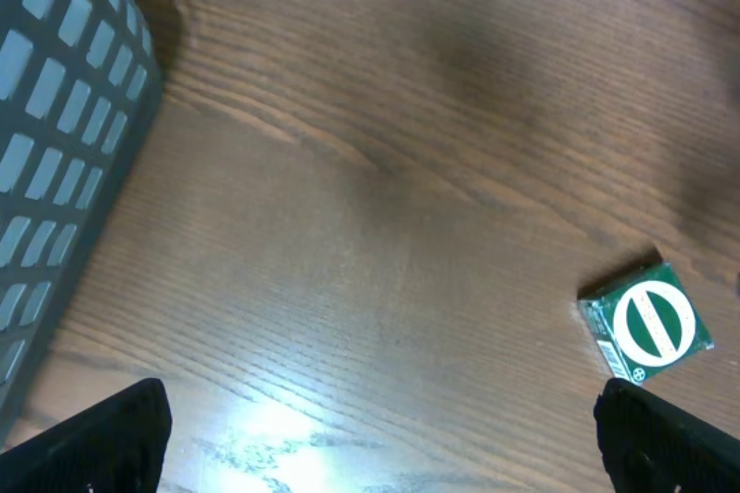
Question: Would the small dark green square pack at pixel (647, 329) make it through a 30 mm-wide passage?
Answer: No

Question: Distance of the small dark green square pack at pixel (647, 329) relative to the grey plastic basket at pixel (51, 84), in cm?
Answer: 36.3 cm

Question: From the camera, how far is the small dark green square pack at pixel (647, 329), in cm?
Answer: 29.4 cm

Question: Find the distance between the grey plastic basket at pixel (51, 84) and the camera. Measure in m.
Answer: 0.199 m

